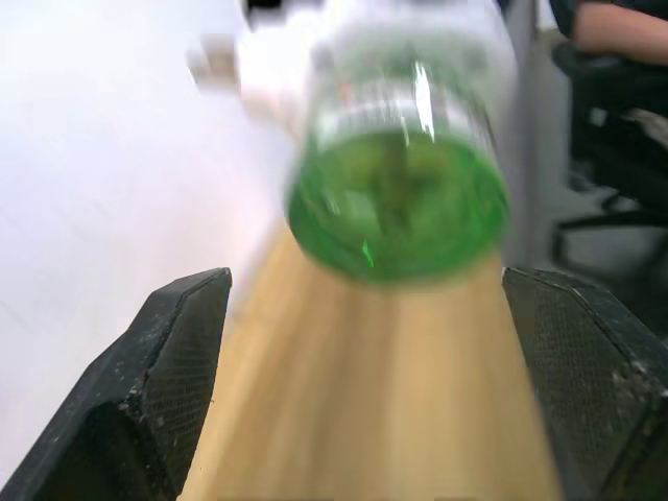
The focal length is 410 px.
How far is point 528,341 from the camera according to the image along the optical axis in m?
0.092

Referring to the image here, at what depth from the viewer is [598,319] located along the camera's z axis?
0.068 metres

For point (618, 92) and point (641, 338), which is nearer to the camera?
point (641, 338)

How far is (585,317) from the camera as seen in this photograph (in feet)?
0.232

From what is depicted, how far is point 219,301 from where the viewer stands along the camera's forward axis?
9.5 centimetres

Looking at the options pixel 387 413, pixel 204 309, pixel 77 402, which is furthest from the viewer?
pixel 387 413

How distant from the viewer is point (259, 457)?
31.5 cm

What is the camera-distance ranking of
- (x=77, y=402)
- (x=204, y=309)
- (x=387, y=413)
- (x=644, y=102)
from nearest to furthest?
(x=77, y=402) → (x=204, y=309) → (x=387, y=413) → (x=644, y=102)

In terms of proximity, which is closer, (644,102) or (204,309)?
(204,309)

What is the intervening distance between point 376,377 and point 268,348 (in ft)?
0.405

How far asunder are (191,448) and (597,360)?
71 mm

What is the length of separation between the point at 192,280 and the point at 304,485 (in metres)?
0.254

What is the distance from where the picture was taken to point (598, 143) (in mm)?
870

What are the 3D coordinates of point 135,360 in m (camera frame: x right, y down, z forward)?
(-0.029, 0.017, 0.062)

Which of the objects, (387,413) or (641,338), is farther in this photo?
(387,413)

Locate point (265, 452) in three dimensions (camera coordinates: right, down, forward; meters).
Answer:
(-0.050, 0.156, 0.317)

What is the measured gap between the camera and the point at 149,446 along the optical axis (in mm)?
61

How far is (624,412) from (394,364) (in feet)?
0.979

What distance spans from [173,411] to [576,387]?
0.069m

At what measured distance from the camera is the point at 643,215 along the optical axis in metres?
0.924

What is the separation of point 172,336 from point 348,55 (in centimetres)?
7.6

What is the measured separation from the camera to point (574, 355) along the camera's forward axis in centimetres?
7.3

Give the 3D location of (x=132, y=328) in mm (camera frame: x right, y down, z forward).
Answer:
(-33, 13, 68)
